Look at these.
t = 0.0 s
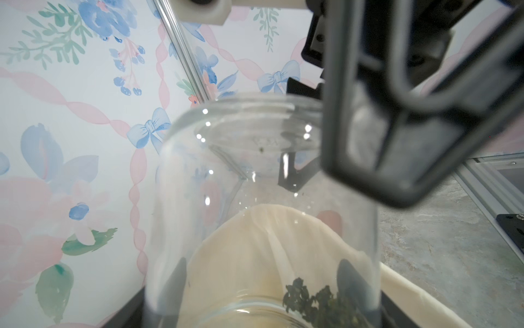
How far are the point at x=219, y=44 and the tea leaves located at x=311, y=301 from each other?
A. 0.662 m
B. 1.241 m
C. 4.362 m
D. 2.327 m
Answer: A. 0.662 m
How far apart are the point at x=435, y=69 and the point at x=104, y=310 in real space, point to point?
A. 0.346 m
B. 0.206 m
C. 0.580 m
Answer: C. 0.580 m
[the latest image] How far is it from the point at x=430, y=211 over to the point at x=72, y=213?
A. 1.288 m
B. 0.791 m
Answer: B. 0.791 m
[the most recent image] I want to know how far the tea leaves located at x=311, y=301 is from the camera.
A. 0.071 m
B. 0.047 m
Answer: A. 0.071 m
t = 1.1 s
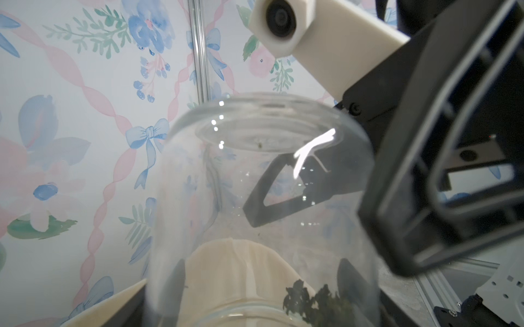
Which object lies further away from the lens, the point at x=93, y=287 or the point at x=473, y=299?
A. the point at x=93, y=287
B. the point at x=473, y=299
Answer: A. the point at x=93, y=287
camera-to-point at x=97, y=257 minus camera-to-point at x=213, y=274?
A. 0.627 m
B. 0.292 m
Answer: B. 0.292 m
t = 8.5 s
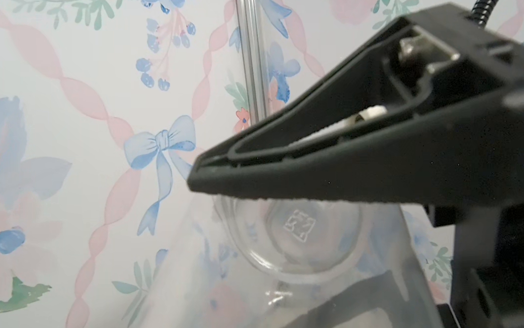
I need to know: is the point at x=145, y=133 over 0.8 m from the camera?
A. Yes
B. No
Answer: B. No
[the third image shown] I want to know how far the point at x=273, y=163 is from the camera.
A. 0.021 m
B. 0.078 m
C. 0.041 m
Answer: B. 0.078 m
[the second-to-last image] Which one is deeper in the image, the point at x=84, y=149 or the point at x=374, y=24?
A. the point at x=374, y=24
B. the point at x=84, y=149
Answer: B. the point at x=84, y=149
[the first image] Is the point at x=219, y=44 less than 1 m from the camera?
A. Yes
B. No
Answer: A. Yes
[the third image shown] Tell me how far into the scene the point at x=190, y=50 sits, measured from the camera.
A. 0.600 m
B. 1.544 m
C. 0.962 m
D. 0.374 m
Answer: A. 0.600 m
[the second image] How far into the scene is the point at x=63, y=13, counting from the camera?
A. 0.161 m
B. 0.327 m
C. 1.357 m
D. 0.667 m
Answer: B. 0.327 m
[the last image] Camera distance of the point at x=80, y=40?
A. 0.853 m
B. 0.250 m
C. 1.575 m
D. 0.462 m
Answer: D. 0.462 m
